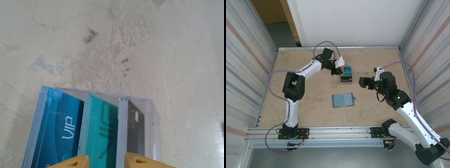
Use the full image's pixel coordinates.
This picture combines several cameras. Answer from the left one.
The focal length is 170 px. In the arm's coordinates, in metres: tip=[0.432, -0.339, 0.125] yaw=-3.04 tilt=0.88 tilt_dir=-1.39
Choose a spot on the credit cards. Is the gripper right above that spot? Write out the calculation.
Credit cards: pixel (102, 135)
Where the gripper would land: (111, 166)
Offset right in the picture: about -0.008 m
Offset up in the picture: about 0.026 m
Picture right, in the arm's axes = (cos(yaw), sin(yaw)) = (cos(-3.04), sin(-3.04)) = (-0.995, -0.101)
Picture up, in the arm's axes = (-sin(yaw), cos(yaw)) = (0.101, -0.995)
Move = offset right * picture right + offset up * picture up = -0.008 * (-0.995, -0.101) + 0.026 * (0.101, -0.995) = (0.011, -0.025) m
New position = tip + move = (0.432, -0.339) + (0.011, -0.025) = (0.443, -0.364) m
Length of the move = sqrt(0.011^2 + (-0.025)^2) = 0.027 m
Lined up (within 0.02 m)? 0.027 >= 0.02, so no
